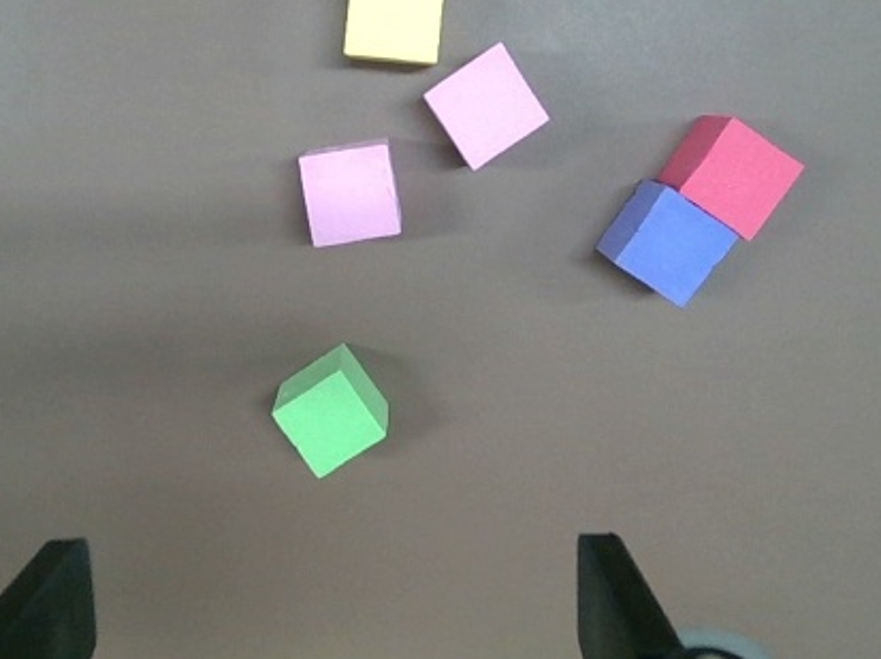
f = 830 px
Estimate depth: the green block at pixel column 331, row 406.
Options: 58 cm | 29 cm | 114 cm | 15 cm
58 cm
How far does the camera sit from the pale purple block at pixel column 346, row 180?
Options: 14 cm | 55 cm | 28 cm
55 cm
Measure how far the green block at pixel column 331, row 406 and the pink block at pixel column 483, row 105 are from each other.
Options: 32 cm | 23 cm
23 cm
